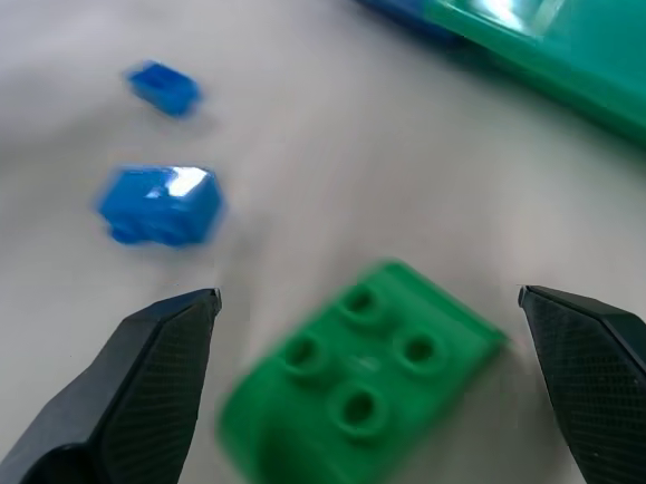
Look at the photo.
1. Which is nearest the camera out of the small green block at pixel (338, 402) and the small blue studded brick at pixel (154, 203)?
It's the small green block.
